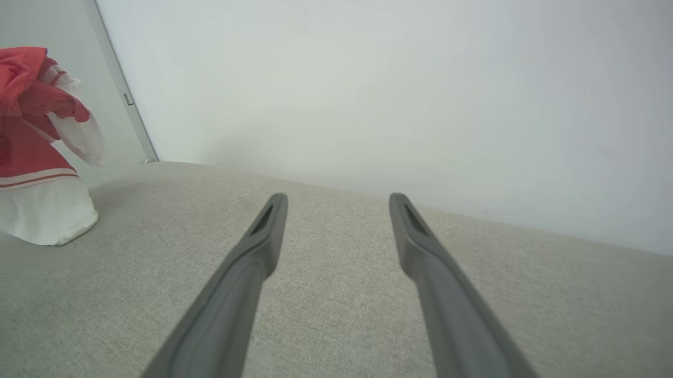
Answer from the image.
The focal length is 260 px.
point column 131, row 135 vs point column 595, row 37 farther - point column 131, row 135
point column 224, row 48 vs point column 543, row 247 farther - point column 224, row 48
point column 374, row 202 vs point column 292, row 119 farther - point column 292, row 119
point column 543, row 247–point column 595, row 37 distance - 31.4 centimetres
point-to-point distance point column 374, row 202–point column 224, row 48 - 51.7 centimetres
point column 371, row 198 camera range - 43.0 centimetres
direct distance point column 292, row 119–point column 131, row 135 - 62.7 centimetres
